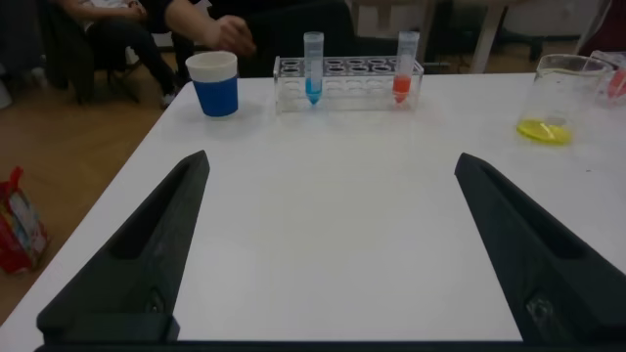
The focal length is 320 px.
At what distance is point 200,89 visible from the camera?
1.583ft

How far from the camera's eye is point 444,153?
43.6 cm

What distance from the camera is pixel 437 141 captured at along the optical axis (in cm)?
46.0

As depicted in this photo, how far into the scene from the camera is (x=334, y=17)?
83.3 cm

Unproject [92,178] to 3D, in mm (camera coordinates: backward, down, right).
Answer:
(-1578, 18, -1083)

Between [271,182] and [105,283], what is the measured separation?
1.033ft

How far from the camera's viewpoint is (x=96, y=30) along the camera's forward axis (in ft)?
6.471

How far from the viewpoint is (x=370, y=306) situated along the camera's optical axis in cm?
26.1

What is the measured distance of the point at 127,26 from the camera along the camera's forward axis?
6.245ft

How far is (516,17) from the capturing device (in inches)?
125.23

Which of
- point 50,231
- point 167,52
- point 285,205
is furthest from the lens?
point 167,52

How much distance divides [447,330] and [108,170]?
1.802 meters

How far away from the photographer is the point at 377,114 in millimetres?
525

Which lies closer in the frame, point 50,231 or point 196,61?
point 196,61

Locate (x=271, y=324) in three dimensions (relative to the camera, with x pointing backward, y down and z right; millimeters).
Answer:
(-250, 119, -29)

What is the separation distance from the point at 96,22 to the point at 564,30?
14.056 ft

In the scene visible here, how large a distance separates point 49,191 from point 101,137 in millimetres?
489

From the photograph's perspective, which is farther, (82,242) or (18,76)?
(18,76)

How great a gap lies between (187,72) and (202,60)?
88.12 inches

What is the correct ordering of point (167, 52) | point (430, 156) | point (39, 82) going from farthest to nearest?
point (167, 52)
point (39, 82)
point (430, 156)

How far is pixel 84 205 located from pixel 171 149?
127.2 centimetres

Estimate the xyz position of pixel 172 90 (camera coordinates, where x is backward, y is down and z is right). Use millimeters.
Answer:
(-2182, -586, -935)
